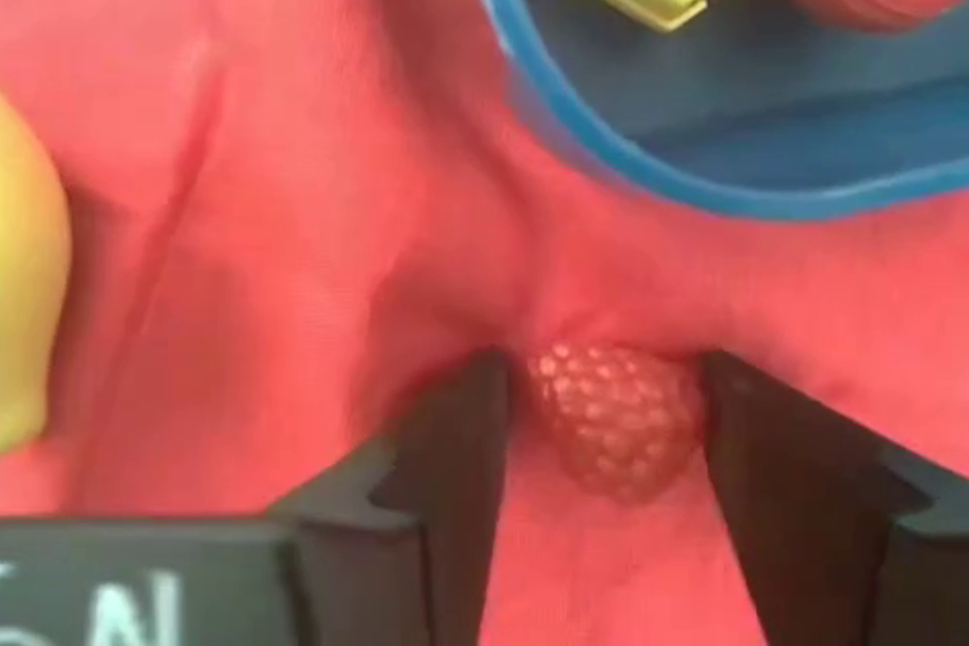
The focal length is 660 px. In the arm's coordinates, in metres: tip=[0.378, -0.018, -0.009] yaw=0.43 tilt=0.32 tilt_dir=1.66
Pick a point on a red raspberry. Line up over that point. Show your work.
Red raspberry: pixel (614, 413)
Going straight down, the gripper lands at: (588, 387)
Offset right in the image ≈ 0.001 m
Offset up in the image ≈ -0.002 m
Image right, in the arm's axes = (cos(yaw), sin(yaw)) = (cos(0.43), sin(0.43)) = (0.909, 0.417)
Image up, in the arm's axes = (-sin(yaw), cos(yaw)) = (-0.417, 0.909)
Move = offset right × image right + offset up × image up = 0.001 × (0.909, 0.417) + (-0.002) × (-0.417, 0.909) = (0.002, -0.001) m
Target = tip + move = (0.378, -0.018) + (0.002, -0.001) = (0.380, -0.019) m
Distance to move = √(0.002² + (-0.001)²) = 0.002 m
Already lined up (within 0.02 m)? 0.002 < 0.02, so yes
